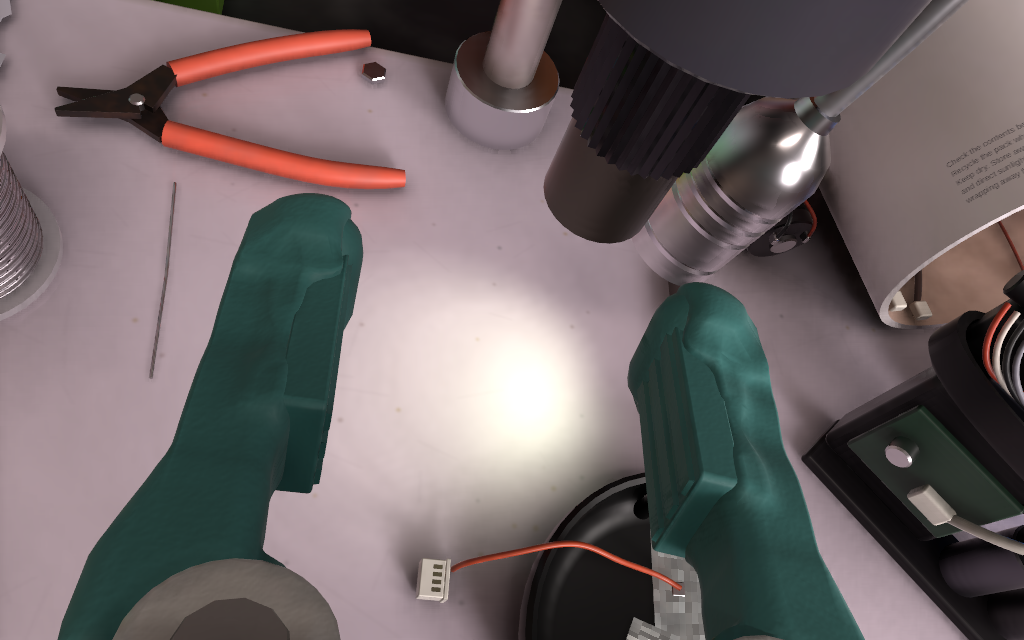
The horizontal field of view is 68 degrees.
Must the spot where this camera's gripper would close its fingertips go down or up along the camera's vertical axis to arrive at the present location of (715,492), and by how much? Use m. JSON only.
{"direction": "down", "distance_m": 0.024}

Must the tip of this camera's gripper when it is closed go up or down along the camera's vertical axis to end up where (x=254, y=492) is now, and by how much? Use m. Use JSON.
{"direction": "down", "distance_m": 0.020}

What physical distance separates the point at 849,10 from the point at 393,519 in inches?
6.89

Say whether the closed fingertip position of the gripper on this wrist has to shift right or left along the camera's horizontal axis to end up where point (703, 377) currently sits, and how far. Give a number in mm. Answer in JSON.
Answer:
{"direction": "right", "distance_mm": 28}

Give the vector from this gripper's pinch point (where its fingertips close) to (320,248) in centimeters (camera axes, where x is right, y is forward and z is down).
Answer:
(-2.4, -2.0, -0.7)

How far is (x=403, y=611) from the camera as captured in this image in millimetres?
210

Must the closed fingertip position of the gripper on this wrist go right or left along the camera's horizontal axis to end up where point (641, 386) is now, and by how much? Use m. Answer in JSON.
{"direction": "right", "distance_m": 0.022}

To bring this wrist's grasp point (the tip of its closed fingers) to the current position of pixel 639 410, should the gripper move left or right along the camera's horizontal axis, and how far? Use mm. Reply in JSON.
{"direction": "right", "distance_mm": 21}

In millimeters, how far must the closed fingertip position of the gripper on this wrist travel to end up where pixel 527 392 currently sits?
129

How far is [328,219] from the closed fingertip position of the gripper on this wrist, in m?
0.032

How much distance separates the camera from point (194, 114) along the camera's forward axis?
26.6 cm

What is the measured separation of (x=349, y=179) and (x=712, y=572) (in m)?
0.202

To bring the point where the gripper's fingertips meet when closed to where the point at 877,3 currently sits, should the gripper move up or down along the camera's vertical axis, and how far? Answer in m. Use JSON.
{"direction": "up", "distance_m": 0.036}

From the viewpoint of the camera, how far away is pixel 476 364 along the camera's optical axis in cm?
24.9

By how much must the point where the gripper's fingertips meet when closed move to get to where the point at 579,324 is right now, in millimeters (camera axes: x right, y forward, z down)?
(25, 143, 4)

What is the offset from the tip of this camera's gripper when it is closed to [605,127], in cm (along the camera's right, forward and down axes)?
(1.8, 1.6, -3.2)

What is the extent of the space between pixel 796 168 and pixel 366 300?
141 millimetres

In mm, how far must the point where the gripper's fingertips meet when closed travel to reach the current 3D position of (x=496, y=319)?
136

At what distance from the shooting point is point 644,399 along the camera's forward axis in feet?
0.392

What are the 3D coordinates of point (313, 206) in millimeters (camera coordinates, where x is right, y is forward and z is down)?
(-27, 106, -16)
